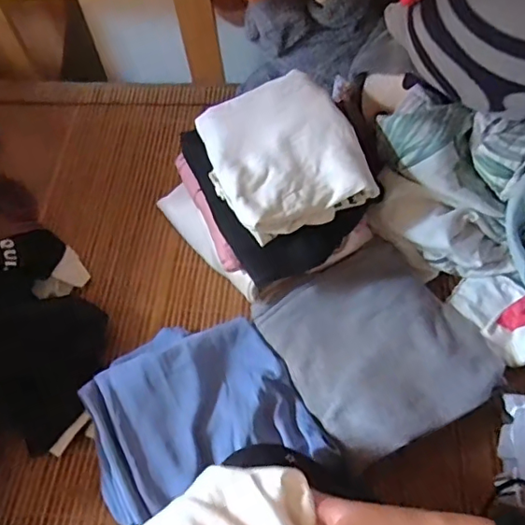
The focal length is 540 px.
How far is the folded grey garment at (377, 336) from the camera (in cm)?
67.2
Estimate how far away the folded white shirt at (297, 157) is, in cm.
68.7
